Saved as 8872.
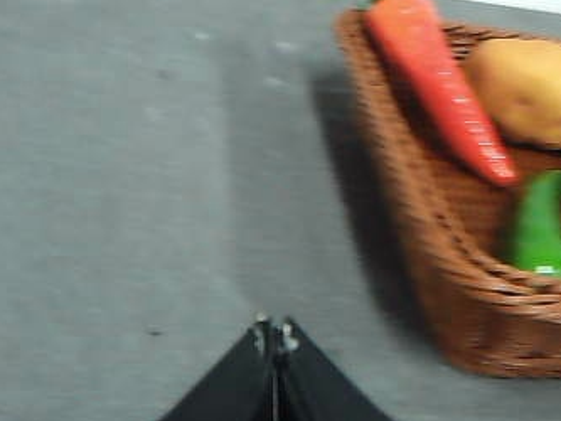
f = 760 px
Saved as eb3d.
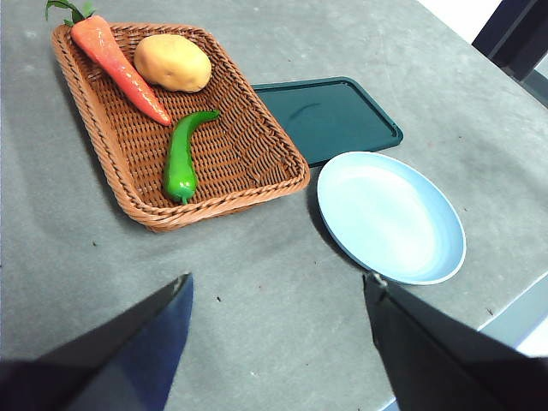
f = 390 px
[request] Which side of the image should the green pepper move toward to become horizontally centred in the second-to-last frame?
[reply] left
